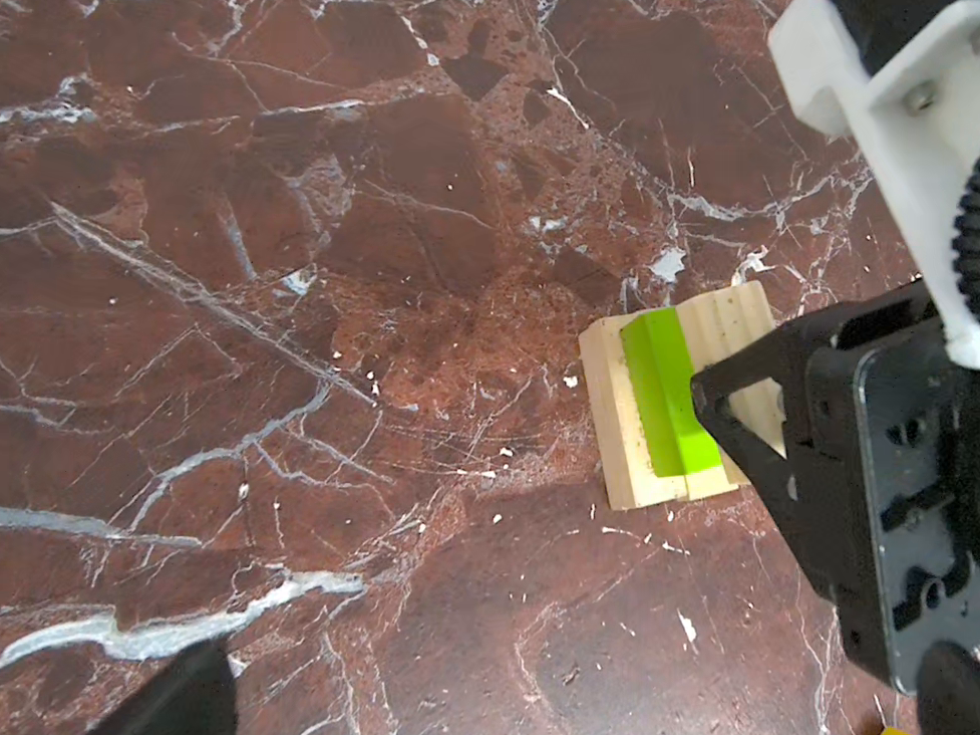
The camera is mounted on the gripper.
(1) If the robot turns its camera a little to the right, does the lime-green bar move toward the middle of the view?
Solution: yes
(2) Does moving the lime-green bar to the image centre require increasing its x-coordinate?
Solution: no
